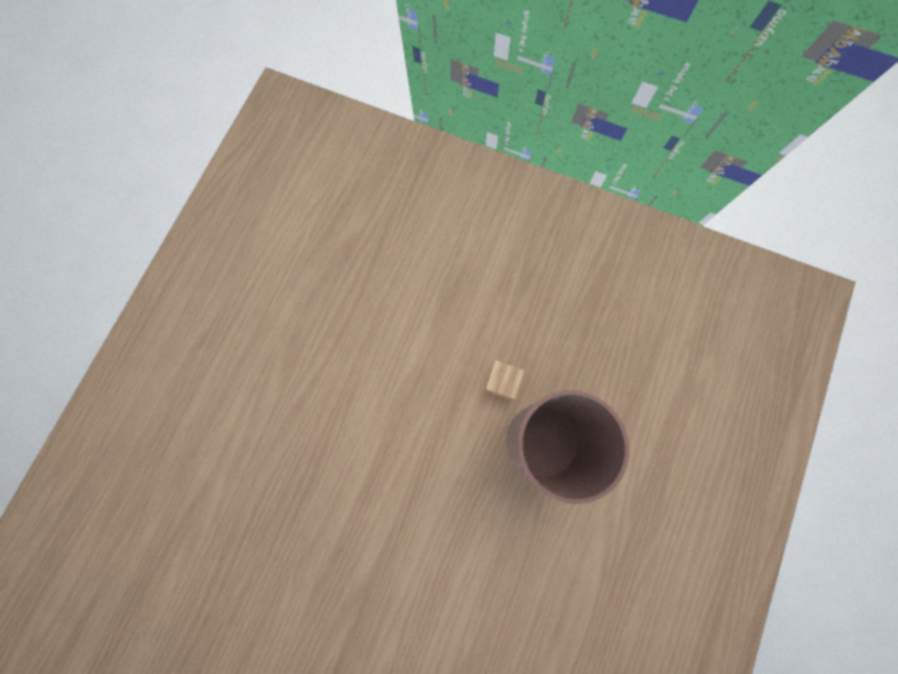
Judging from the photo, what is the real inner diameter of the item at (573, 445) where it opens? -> About 60 millimeters.
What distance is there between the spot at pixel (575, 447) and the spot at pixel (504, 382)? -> About 77 millimeters.
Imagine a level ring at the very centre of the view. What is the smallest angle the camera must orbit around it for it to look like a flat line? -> About 78 deg.
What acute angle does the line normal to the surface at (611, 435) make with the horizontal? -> About 2 deg.
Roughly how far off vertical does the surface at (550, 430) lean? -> About 90 deg.
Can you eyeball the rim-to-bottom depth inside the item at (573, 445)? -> About 97 millimeters.
